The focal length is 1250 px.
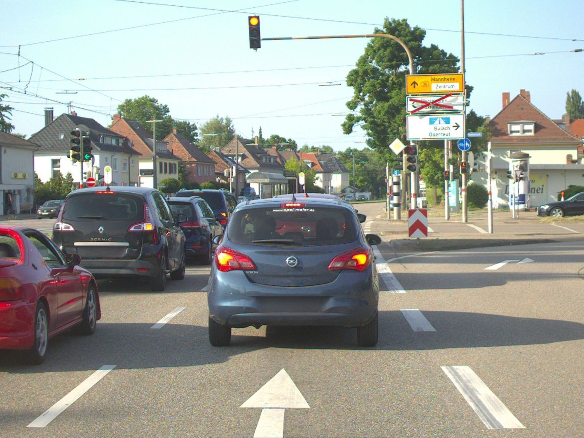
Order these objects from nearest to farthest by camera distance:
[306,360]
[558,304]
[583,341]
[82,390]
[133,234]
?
[82,390] < [306,360] < [583,341] < [558,304] < [133,234]

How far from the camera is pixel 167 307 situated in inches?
659

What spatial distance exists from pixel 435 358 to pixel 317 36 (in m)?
32.2

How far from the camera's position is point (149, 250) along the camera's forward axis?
62.2 ft

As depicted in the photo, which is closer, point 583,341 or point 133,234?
point 583,341

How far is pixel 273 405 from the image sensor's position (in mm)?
9041

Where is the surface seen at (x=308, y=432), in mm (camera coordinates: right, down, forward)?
(105, 1352, 7971)

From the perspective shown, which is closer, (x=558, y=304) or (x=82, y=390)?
(x=82, y=390)

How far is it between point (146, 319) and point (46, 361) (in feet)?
14.5

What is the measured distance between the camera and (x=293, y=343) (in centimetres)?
1245

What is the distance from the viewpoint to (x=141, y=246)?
19.0 metres

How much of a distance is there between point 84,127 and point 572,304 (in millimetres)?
29094

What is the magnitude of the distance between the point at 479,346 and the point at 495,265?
14604 mm

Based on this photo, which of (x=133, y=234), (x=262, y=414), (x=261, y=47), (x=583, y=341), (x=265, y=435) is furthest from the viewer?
(x=261, y=47)

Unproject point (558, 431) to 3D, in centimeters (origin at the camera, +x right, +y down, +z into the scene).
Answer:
(173, 137, 811)

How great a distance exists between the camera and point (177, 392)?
31.8 ft

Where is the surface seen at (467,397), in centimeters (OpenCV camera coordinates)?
(134, 135, 950)

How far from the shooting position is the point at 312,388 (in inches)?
385

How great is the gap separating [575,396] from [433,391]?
1083 mm

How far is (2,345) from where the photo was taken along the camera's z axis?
407 inches

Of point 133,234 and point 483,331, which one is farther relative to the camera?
point 133,234

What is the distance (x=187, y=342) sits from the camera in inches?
507

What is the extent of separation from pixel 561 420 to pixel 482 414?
0.54 meters
